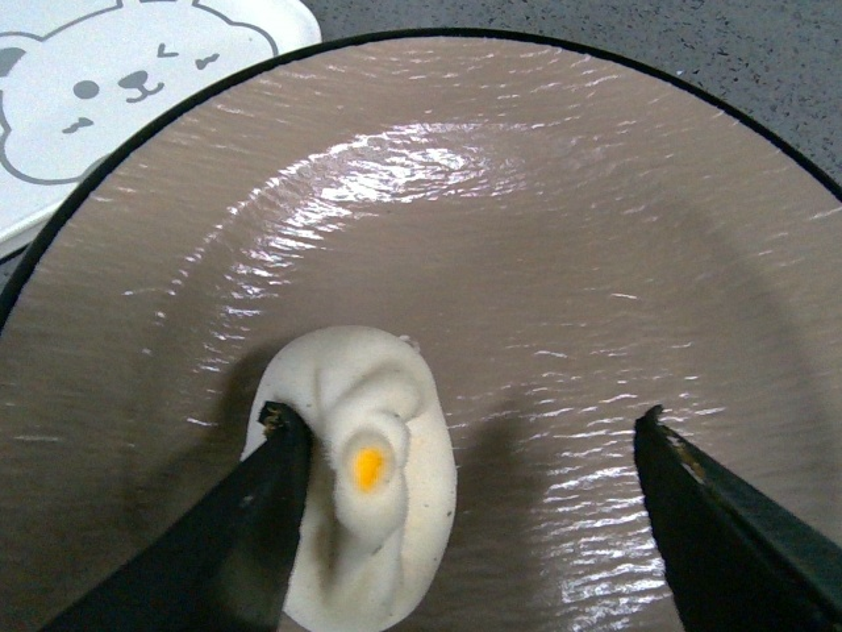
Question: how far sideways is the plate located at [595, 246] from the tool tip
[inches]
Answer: Right: 1.7 in.

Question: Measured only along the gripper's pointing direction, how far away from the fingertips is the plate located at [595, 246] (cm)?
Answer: 6.8 cm.

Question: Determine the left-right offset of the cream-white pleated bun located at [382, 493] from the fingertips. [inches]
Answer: Left: 0.6 in.

